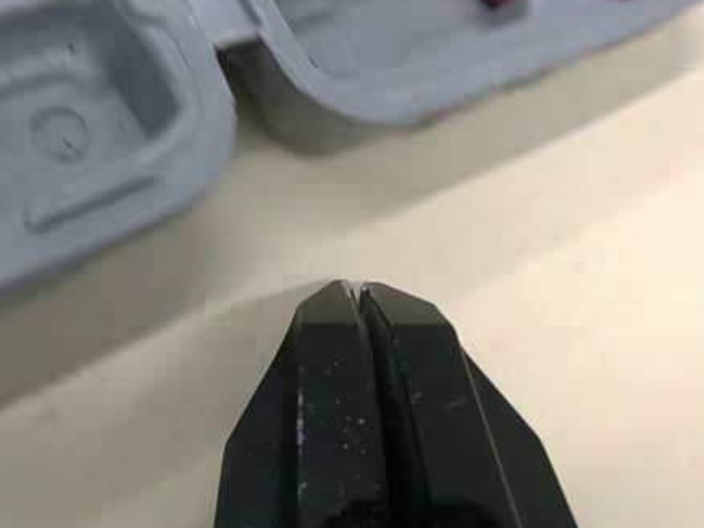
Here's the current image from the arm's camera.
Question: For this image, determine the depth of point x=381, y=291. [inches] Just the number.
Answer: 3.9

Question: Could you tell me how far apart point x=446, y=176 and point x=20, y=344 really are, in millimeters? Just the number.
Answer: 74

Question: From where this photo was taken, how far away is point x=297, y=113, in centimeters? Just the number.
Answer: 9.4

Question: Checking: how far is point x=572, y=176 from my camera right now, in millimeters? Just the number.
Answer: 125

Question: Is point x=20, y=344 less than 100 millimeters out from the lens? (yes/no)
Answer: Yes.

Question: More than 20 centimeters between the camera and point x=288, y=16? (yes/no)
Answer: No.

